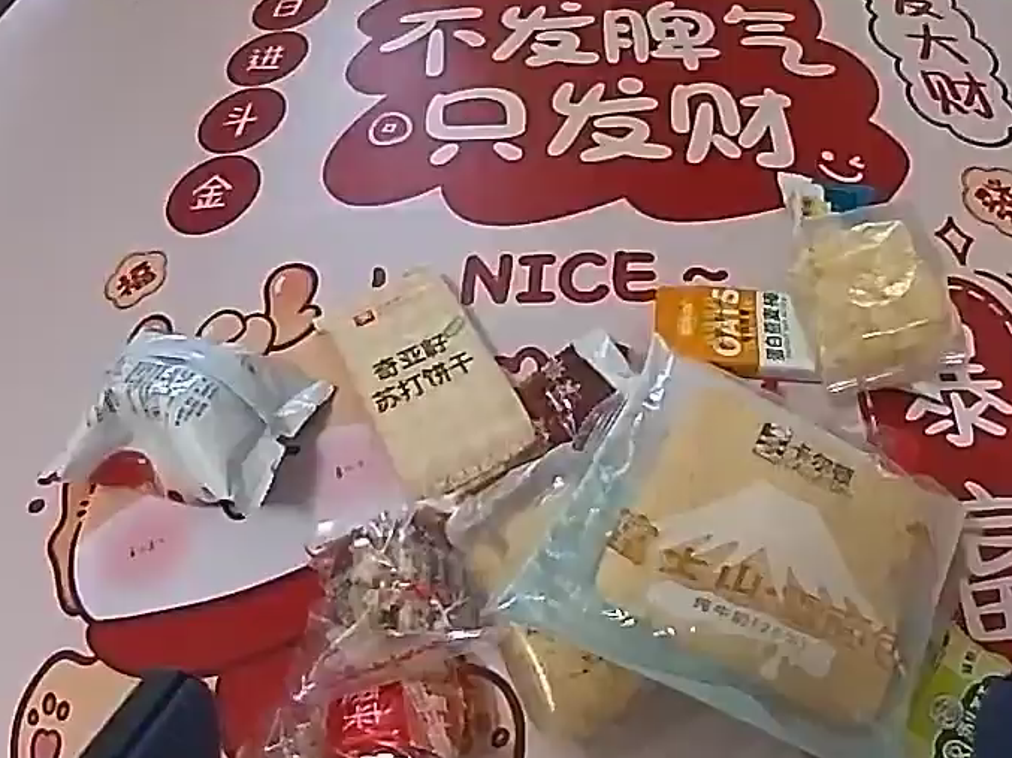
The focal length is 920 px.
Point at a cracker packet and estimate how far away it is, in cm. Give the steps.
Location: (431, 380)
Edge pixels: (369, 423), (491, 351)
Span in pixels = √((491 − 369)² + (423 − 351)²) = 142 px
Real span ≈ 5.7 cm
Depth = focal length × real span ÷ span in pixels = 920 × 5.7 ÷ 142 = 36.9 cm
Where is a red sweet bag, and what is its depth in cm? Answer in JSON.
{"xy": [386, 709], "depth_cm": 27.4}
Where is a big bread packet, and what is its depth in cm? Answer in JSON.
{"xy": [745, 559], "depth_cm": 28.6}
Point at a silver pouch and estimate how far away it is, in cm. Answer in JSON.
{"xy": [192, 425], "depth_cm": 30.9}
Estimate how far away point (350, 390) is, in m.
0.380
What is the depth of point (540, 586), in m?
0.278
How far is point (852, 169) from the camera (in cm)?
45.8
